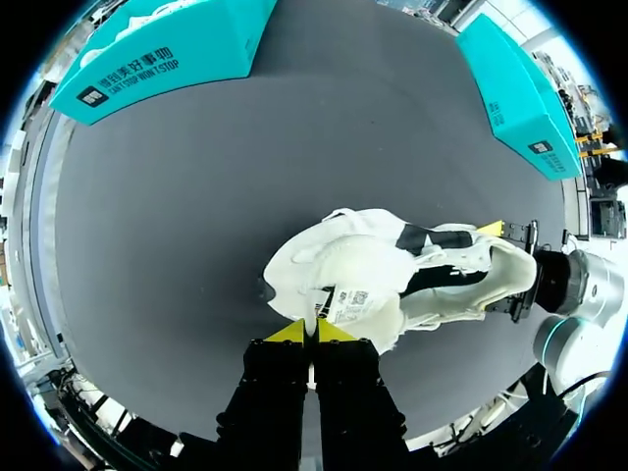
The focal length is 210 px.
How far is pixel [318, 176] from where the picture was taken in millimetres?
Answer:
~213mm.
Who's farther from the camera here, pixel [346, 295] or pixel [324, 145]?
Answer:
Pixel [324, 145].
Compute the depth difference, pixel [233, 337] minus pixel [344, 346]. Give it in millimetres.
Answer:
~136mm.
Pixel [392, 75] is how far from pixel [324, 145] in millimetres?
Answer:
~169mm.
Need depth of pixel [392, 75] from the camera. Give it in millimetres.
Answer:
~212mm.
How far back from the lens is pixel [313, 135] in millimetres?
Answer:
~210mm.
